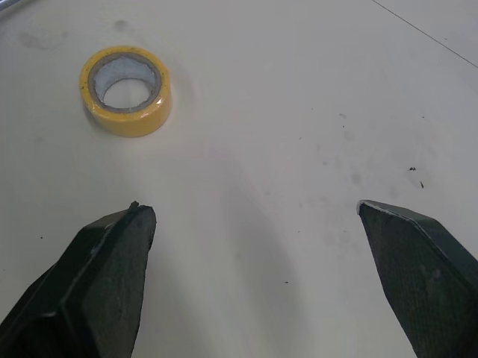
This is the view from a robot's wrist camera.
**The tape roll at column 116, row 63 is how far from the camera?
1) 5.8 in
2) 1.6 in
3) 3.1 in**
1

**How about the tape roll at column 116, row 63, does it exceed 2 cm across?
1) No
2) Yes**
2

